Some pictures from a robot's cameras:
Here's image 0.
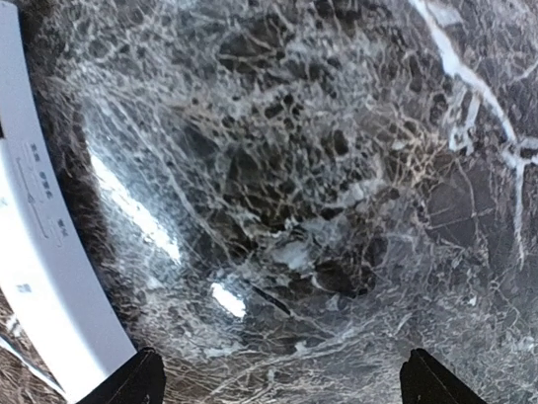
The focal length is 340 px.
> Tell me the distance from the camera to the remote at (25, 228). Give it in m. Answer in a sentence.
The camera sees the remote at (25, 228) at a depth of 0.08 m.
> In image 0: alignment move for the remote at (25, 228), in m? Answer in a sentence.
To center the remote at (25, 228) on the tool axis, the gripper moves 0.08 m left and 0.04 m up.
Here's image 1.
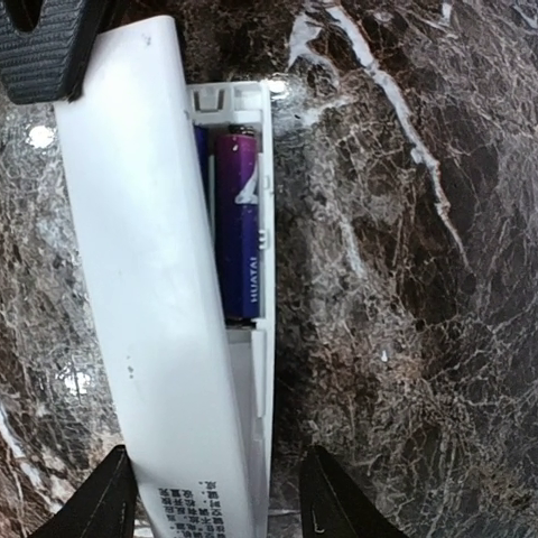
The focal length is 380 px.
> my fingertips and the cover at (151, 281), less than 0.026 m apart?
Nope
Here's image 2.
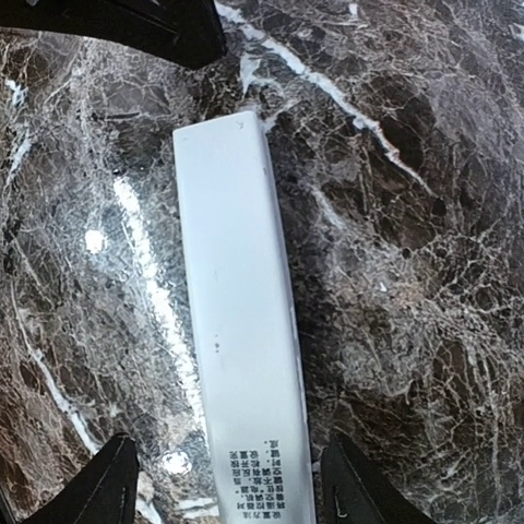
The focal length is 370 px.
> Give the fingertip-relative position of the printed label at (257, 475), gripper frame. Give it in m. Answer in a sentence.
The displacement from the fingertips to the printed label at (257, 475) in the end-effector frame is 0.01 m right, 0.01 m down and 0.00 m back.
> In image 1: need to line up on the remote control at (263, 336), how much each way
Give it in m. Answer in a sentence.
Getting the TCP in line with the remote control at (263, 336) takes 0.01 m right and 0.04 m up.
